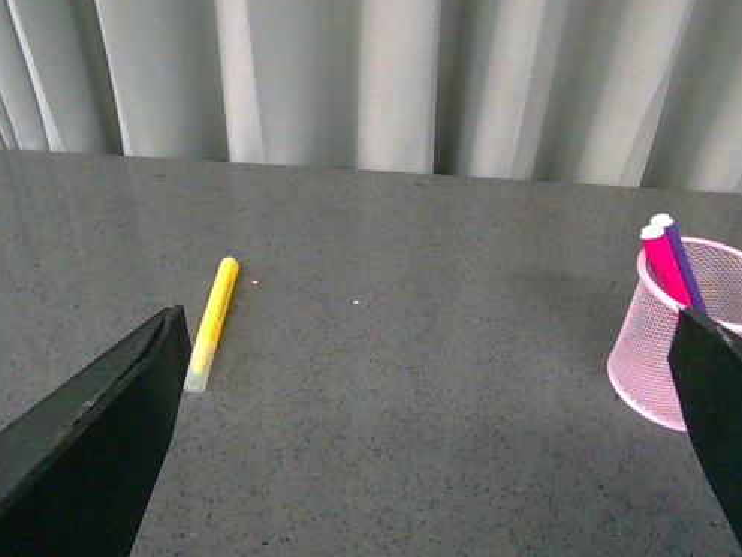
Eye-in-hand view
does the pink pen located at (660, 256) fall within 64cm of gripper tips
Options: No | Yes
Yes
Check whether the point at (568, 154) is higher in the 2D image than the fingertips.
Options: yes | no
yes
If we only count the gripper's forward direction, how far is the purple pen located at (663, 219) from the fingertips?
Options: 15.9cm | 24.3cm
24.3cm
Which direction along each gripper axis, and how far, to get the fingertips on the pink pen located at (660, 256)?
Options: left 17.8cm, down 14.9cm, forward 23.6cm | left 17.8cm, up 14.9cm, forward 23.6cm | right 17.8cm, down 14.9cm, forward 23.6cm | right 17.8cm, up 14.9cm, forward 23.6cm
right 17.8cm, down 14.9cm, forward 23.6cm
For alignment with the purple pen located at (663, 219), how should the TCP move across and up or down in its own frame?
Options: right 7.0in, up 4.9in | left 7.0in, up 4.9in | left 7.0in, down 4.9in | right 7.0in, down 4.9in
right 7.0in, down 4.9in
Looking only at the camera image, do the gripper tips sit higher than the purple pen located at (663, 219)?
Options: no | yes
no
